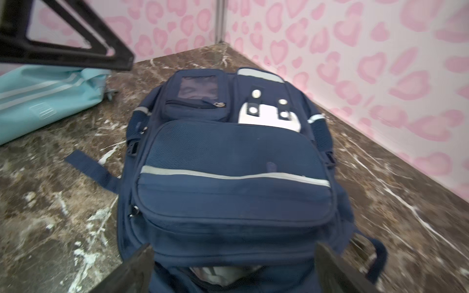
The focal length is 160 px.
If a gradient fades the image to black at its bottom edge, which of the bag strap at column 77, row 159 or the light blue pouch at column 44, row 94 would be dimmed more?
A. the light blue pouch
B. the bag strap

B. the bag strap

From the camera's view, which side of the gripper is the bag strap at column 77, row 159 not on, right or left?
A. right
B. left

A. right

